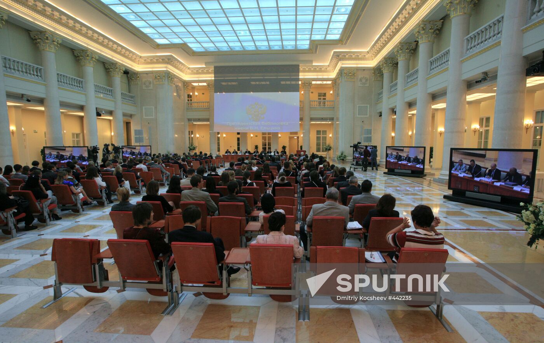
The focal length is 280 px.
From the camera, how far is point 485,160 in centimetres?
746

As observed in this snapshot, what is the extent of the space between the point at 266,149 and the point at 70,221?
2553cm

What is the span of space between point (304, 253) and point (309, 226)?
44 centimetres

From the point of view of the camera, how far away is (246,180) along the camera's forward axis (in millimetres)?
6871

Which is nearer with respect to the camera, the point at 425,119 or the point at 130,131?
the point at 425,119

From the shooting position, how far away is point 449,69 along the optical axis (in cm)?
1101

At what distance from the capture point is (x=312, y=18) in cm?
1542

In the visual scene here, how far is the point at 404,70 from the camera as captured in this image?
1627 centimetres

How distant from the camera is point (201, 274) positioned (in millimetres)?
2805

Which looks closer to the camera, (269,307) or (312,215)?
(269,307)

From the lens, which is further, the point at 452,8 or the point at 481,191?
the point at 452,8

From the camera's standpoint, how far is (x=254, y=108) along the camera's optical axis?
77.2 ft

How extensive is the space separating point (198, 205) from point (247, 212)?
84 cm

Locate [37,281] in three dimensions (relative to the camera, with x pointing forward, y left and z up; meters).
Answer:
(3.54, 2.94, -1.38)

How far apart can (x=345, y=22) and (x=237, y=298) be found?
16690 millimetres

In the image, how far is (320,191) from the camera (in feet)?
20.6

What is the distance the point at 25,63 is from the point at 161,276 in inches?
637

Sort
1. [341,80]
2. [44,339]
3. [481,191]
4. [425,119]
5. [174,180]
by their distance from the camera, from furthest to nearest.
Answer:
[341,80] → [425,119] → [481,191] → [174,180] → [44,339]

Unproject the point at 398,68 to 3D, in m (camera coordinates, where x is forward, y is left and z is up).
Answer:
(17.03, -7.61, 6.23)

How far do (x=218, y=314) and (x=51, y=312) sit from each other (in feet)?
5.59

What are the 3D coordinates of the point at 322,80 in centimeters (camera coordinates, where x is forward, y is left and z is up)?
(2580, -462, 834)

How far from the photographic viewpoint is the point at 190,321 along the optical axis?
2.76m

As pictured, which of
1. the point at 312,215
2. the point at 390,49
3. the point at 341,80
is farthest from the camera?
the point at 341,80
